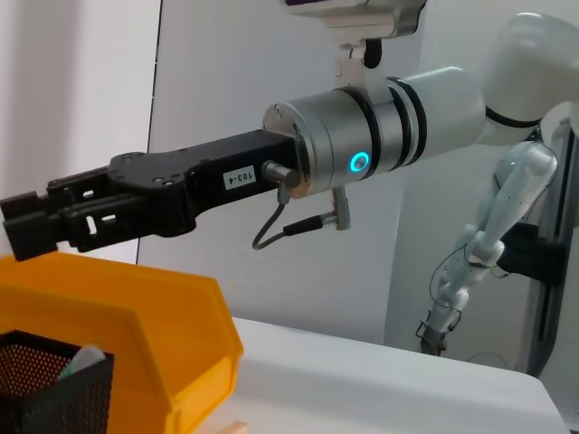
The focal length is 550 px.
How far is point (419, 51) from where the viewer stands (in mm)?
783

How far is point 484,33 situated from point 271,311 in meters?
1.547

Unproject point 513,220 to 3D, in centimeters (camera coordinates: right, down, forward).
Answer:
(71.9, 0.3, 173.6)

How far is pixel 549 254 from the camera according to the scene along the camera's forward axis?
180.6 centimetres

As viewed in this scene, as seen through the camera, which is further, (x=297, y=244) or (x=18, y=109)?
(x=297, y=244)

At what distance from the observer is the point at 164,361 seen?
1.625ft

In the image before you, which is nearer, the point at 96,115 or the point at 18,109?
the point at 18,109

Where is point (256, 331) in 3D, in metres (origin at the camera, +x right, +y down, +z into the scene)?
(-0.037, 0.155, 0.762)

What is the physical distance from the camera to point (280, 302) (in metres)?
0.838

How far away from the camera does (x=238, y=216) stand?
2.755 feet

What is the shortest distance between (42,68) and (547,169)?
1.511 m

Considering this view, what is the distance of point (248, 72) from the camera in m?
0.821

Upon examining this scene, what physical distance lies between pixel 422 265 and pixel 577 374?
23.72 inches

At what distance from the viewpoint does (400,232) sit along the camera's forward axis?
2.060 metres

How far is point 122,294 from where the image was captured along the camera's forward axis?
0.514 meters

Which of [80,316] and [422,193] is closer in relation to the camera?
[80,316]

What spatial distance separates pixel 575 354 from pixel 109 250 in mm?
1581
